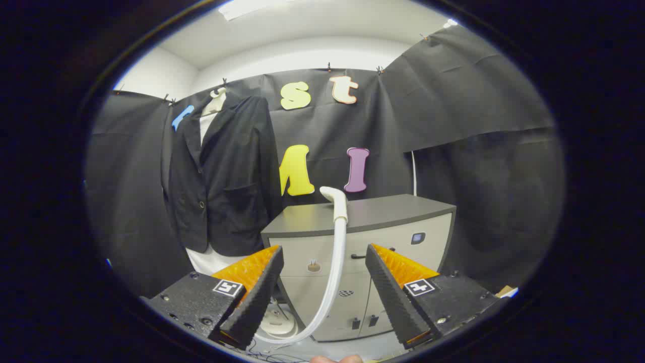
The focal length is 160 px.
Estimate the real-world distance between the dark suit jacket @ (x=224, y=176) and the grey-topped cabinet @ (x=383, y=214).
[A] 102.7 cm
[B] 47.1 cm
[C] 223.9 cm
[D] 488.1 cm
B
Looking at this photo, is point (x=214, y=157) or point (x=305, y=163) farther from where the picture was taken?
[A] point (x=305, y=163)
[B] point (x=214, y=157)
A
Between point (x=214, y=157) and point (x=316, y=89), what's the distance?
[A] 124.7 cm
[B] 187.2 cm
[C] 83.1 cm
C
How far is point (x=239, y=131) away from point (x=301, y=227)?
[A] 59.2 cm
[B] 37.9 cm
B
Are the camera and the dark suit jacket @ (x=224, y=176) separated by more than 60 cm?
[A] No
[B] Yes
A
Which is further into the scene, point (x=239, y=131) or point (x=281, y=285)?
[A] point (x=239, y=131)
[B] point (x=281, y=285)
A
